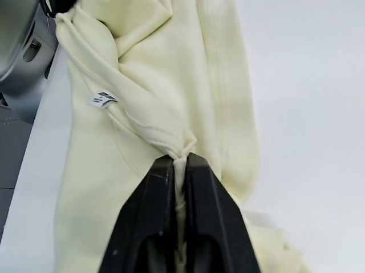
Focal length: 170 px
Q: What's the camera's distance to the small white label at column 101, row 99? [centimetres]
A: The small white label at column 101, row 99 has a depth from the camera of 11.5 centimetres.
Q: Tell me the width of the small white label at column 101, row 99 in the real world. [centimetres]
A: The small white label at column 101, row 99 measures 1.5 centimetres across.
